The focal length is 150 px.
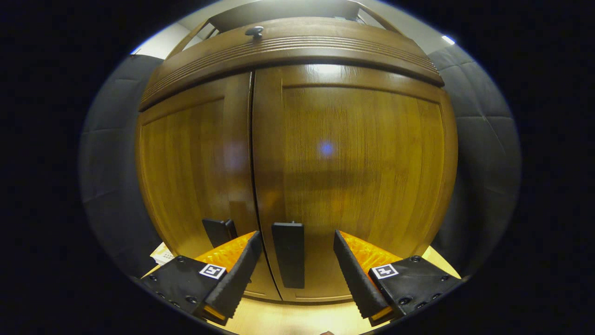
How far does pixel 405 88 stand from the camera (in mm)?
117

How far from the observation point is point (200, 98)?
0.14 m

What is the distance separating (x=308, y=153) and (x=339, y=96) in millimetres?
76

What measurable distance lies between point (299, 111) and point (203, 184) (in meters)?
0.15

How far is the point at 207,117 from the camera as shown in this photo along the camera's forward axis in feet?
0.48

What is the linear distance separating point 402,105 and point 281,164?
0.16m

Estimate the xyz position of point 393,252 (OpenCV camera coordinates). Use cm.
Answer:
(14.9, 14.6, 16.7)

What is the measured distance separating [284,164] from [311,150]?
31 millimetres

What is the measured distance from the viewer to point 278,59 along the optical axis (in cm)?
12.5

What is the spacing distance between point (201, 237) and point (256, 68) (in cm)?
28.4

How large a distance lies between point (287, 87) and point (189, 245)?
330 mm

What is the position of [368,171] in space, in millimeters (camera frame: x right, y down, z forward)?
(73, 1, 145)

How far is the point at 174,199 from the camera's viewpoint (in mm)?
174

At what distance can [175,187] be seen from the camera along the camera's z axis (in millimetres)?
169

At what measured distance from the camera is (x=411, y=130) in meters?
0.13

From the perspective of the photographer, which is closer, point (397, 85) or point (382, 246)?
point (397, 85)

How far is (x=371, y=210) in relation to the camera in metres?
0.15

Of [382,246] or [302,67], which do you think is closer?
[302,67]

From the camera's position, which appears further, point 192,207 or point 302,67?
point 192,207

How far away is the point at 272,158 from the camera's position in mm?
150

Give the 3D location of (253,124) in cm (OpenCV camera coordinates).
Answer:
(-4.7, -5.5, 14.4)
